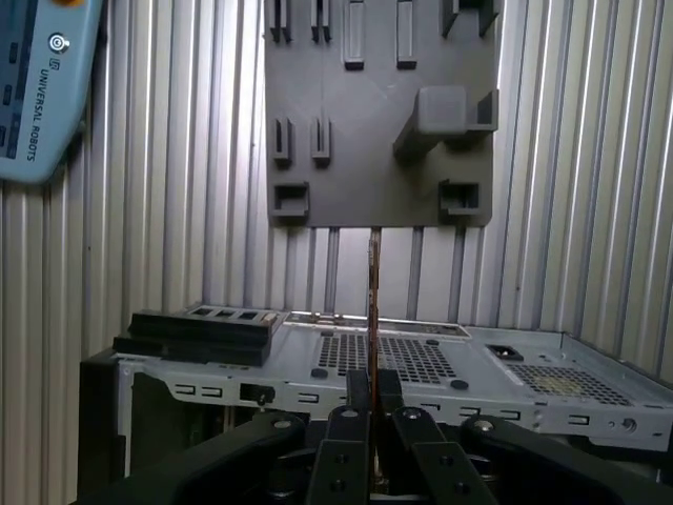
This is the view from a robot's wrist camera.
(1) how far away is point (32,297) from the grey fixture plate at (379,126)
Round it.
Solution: 37 centimeters
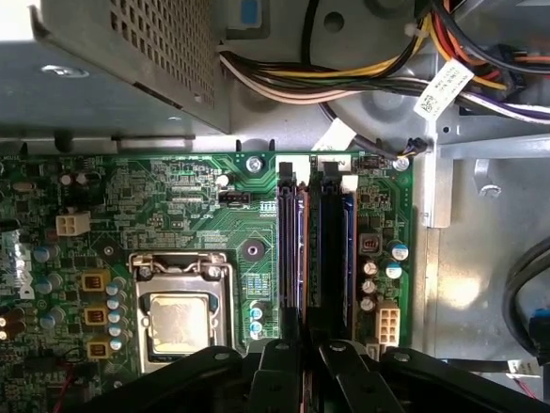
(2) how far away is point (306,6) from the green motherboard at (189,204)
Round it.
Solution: 11 centimeters
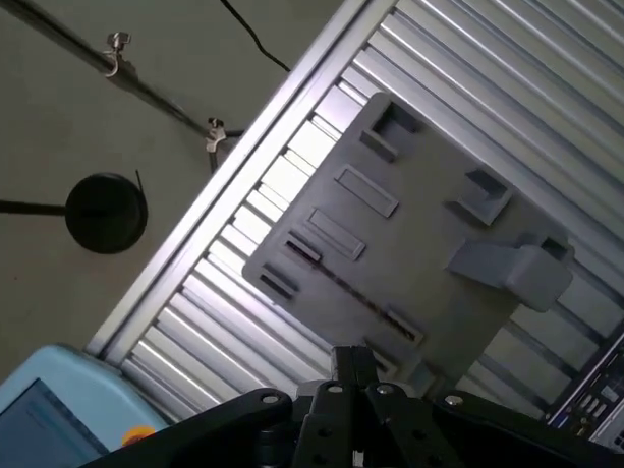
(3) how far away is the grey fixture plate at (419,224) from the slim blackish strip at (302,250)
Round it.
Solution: 11 centimeters
